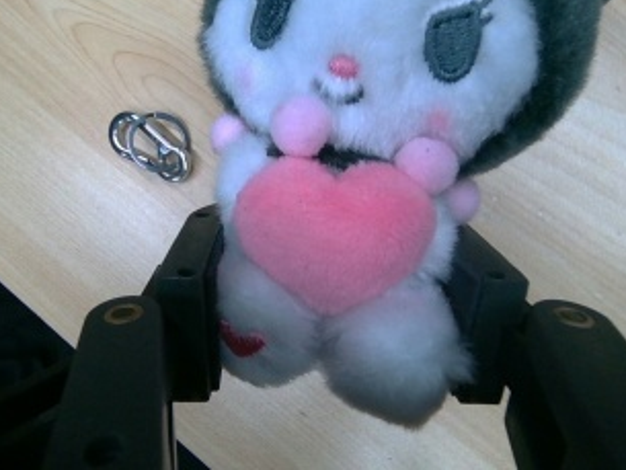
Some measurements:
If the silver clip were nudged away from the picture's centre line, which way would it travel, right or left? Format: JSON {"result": "left"}
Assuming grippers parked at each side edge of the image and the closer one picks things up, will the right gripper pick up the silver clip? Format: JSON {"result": "no"}
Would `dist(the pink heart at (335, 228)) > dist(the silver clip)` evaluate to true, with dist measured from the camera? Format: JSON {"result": "no"}
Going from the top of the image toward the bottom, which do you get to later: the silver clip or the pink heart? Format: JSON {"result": "the pink heart"}
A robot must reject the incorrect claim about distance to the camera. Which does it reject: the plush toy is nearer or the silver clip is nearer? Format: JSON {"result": "the silver clip is nearer"}
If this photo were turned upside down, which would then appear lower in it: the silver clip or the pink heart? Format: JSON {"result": "the silver clip"}
